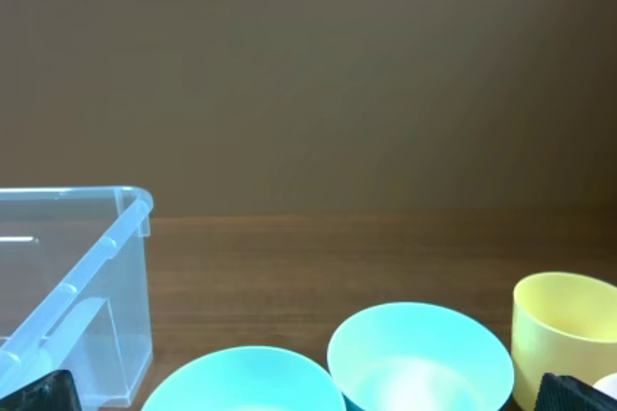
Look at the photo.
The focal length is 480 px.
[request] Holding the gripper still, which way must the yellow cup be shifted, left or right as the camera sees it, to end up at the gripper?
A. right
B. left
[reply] B
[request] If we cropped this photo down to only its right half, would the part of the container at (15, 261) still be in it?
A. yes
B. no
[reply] B
